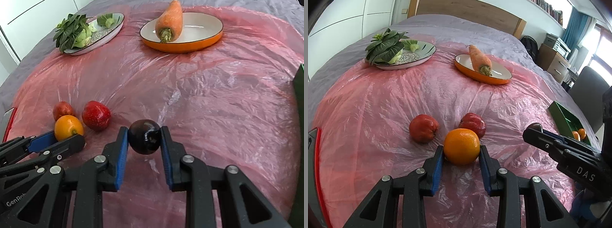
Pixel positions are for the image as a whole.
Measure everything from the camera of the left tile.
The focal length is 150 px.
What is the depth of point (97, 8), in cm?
57.7
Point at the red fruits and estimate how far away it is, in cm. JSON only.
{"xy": [63, 110], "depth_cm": 18.5}
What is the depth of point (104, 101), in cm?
19.3
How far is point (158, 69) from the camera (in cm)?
20.4
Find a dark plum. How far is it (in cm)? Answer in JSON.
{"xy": [144, 139], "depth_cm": 10.9}
